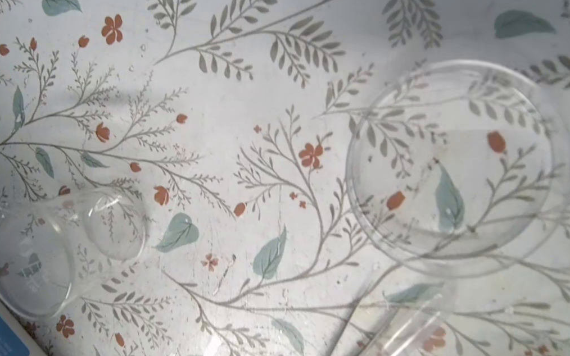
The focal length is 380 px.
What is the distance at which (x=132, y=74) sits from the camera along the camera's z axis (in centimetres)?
22.5

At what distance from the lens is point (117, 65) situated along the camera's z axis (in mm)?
227

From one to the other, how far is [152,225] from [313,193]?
0.347ft

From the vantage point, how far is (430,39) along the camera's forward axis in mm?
188

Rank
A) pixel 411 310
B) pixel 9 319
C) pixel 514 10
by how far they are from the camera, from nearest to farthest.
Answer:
pixel 514 10 < pixel 411 310 < pixel 9 319

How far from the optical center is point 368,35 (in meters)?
0.19

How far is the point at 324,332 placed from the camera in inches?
8.54

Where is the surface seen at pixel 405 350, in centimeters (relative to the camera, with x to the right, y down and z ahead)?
(6.2, 8.6, 20.8)

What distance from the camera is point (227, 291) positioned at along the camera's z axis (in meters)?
0.23

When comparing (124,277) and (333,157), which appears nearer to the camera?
(333,157)

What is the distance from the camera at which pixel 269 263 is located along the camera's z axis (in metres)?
0.22

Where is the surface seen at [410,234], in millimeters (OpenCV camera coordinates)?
(62, 27, 200)

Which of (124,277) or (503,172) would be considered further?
(124,277)

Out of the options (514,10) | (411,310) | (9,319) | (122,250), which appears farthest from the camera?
(9,319)

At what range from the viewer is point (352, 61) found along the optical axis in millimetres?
197

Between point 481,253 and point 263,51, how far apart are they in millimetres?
145

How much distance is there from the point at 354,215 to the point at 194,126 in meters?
0.10

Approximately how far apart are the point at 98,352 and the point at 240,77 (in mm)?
209

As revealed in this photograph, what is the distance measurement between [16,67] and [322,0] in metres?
0.21

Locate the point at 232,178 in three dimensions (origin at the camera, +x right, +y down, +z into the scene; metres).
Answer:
(-0.032, 0.000, 0.219)

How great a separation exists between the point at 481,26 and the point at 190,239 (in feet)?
0.60

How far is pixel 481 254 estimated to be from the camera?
7.64 inches

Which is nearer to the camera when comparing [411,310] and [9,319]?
[411,310]
